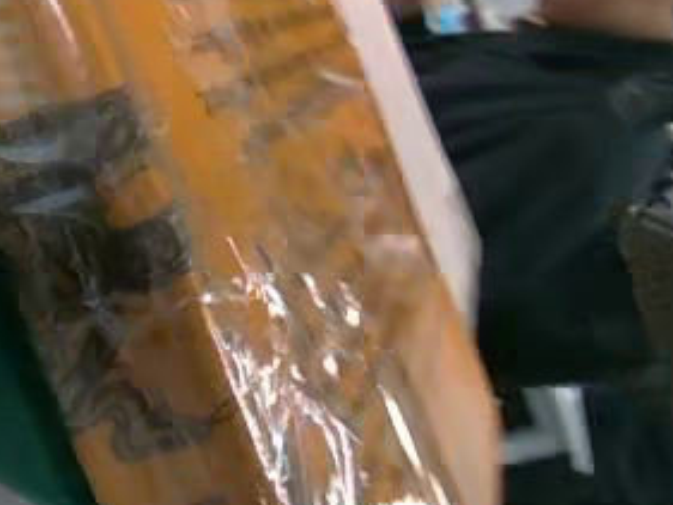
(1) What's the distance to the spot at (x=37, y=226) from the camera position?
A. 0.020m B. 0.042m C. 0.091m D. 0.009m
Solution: C
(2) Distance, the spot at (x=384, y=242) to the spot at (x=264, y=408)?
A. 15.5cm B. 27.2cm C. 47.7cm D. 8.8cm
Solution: D
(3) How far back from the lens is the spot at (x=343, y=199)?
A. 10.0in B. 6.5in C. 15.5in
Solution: B
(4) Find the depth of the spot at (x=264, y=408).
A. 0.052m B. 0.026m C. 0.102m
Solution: C
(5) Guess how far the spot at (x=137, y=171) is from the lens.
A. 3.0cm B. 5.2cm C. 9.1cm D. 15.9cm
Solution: C
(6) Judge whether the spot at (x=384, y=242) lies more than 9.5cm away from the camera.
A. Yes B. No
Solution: A
